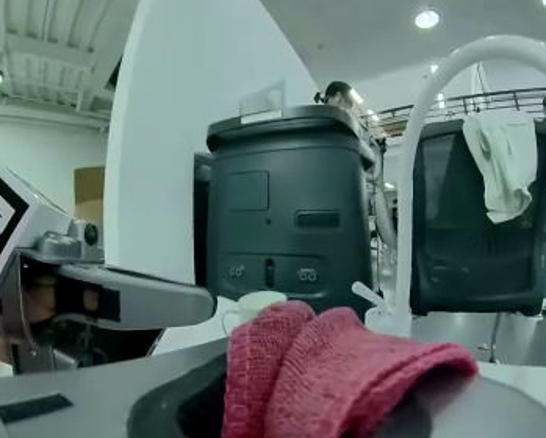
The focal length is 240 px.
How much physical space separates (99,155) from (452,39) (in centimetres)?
728.7

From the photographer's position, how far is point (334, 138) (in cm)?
65.7

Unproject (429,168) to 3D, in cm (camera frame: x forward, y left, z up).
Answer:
(63.0, -47.9, 15.6)

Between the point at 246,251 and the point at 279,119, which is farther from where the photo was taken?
the point at 246,251

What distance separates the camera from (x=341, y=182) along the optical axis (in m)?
0.657

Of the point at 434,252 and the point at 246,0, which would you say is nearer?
the point at 434,252

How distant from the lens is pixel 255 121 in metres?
0.656

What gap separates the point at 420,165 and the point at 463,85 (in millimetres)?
5976

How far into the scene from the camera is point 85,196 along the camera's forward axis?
135.8cm

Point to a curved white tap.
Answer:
[515, 47]

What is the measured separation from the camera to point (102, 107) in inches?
109.99

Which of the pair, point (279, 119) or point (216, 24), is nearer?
point (279, 119)

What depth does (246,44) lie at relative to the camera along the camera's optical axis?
212.9cm

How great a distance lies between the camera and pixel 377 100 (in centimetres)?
528.7

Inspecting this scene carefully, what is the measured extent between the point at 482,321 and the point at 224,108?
2.562 metres

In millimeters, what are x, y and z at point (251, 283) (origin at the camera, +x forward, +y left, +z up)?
(728, 70, -204)

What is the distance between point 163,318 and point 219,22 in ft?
8.598

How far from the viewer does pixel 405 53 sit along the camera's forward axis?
4304mm
